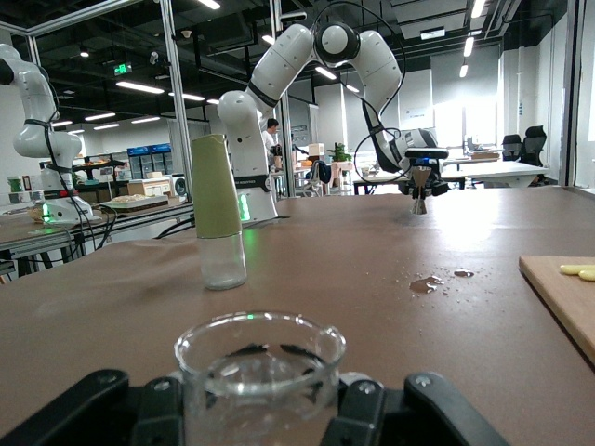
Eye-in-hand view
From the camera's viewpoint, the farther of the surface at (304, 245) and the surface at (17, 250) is the surface at (17, 250).
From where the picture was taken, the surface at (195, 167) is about 53.7 centimeters away.
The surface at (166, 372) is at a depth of 34.2 centimeters.
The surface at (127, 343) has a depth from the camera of 40.6 centimeters.
